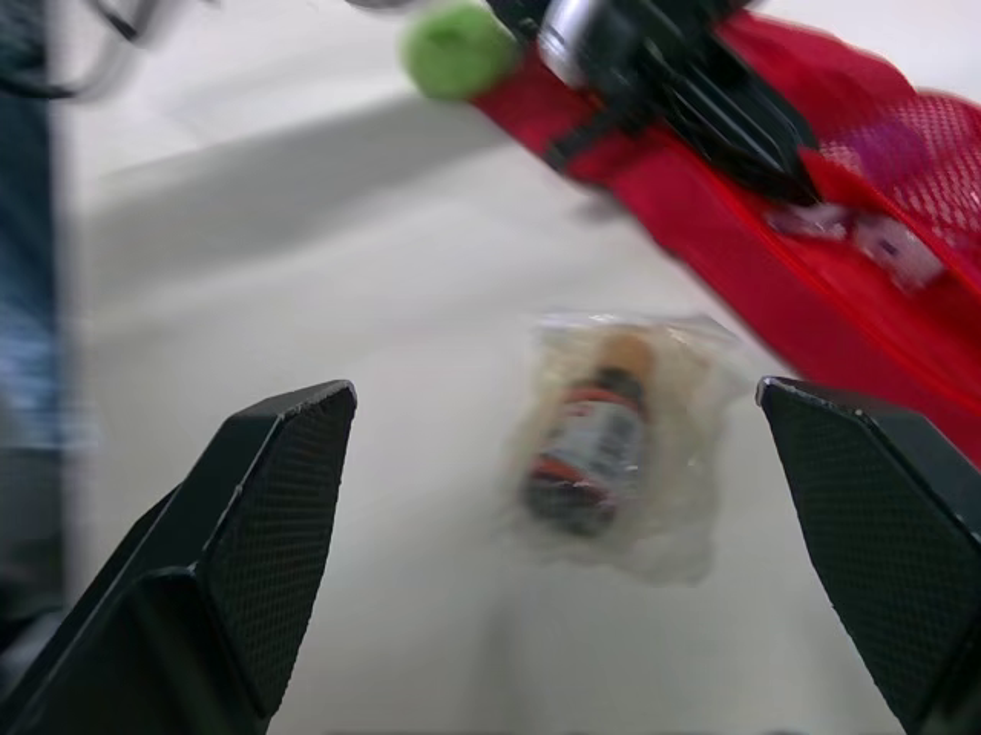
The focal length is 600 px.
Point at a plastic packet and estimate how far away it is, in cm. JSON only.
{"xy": [610, 483], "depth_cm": 16.5}
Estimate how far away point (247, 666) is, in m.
0.06
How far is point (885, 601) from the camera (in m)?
0.07
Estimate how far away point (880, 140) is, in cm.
23.7
